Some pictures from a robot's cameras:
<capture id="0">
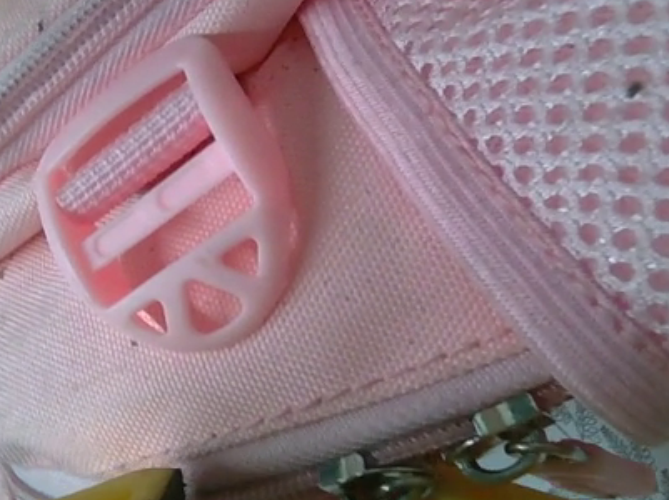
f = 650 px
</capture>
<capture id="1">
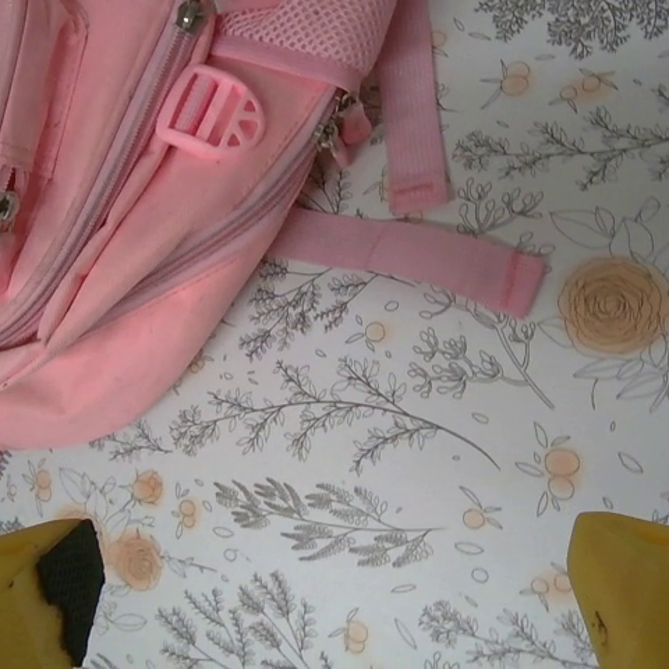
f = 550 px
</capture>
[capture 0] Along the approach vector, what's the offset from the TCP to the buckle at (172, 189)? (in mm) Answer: Roughly 7 mm
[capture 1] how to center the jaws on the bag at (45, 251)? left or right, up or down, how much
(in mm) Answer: Left 112 mm, then up 11 mm
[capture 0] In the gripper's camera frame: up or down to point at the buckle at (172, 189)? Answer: Up
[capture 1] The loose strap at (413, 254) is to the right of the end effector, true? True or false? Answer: True
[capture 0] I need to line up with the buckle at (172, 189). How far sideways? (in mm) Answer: Left 15 mm
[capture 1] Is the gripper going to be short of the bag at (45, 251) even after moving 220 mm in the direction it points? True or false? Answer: False
